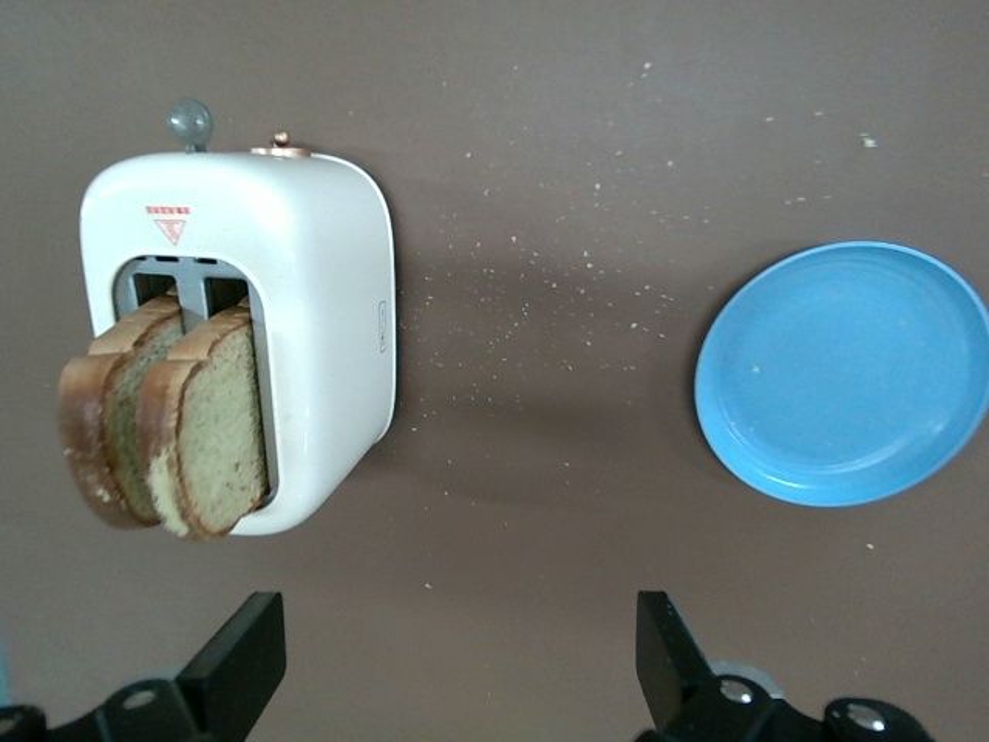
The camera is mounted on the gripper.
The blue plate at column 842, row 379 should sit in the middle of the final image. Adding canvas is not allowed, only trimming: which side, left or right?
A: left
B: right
A: left

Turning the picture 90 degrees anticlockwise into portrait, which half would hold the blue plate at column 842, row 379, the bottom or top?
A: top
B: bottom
A: top

